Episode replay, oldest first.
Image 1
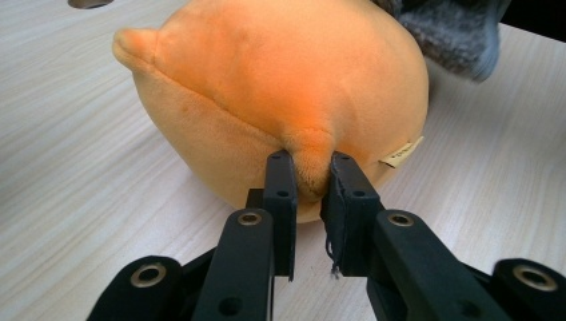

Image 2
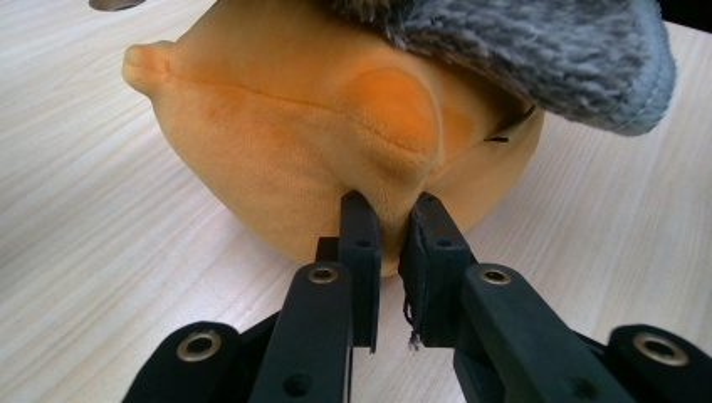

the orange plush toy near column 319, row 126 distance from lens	9.1 cm
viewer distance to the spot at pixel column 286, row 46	9.3 cm
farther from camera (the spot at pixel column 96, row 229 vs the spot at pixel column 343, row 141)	the spot at pixel column 96, row 229
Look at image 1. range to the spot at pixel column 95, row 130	20.2 cm
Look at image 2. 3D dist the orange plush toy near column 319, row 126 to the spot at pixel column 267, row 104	1.7 cm
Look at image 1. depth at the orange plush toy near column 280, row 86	9.6 cm
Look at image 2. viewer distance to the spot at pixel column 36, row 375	13.5 cm
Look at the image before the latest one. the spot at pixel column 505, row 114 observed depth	22.3 cm
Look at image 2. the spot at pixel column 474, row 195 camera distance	11.9 cm
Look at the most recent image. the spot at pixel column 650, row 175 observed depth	19.4 cm
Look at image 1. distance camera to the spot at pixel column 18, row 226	15.8 cm
